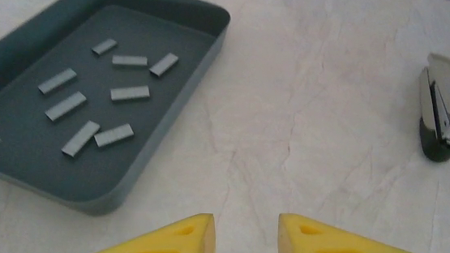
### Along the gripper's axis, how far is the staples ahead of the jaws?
Estimated 22.6 cm.

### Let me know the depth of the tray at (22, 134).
28.2 cm.

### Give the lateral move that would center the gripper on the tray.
Approximately 19.9 cm to the left.

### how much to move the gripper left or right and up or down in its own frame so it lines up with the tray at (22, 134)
The gripper should go 19.9 cm to the left and 7.1 cm down.

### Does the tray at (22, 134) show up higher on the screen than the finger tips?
Yes.

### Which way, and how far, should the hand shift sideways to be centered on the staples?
Just about 11.4 cm to the left.

